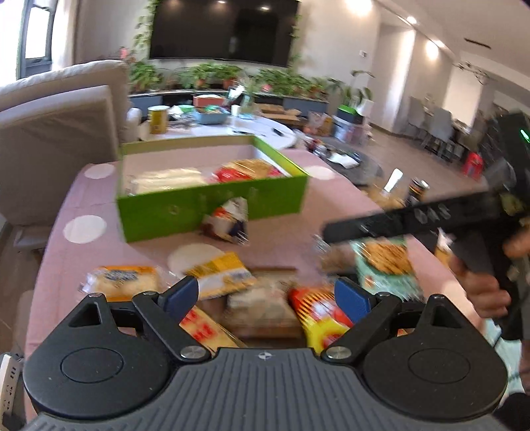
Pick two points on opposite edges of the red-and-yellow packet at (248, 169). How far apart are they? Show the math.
Real size ≈ 9.4 cm
Endpoints: (214, 173), (275, 167)
Size in the image = √((275 − 214)² + (173 − 167)²) = 61 px
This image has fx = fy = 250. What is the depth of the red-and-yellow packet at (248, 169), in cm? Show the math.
Depth = focal length × real size ÷ size in the image = 250 × 9.4 ÷ 61 = 38.5 cm
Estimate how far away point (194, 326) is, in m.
0.19
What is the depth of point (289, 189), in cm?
36.2
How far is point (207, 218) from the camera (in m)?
0.30
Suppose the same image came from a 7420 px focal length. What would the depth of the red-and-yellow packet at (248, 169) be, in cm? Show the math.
Depth = focal length × real size ÷ size in the image = 7420 × 9.4 ÷ 61 = 1143.4 cm
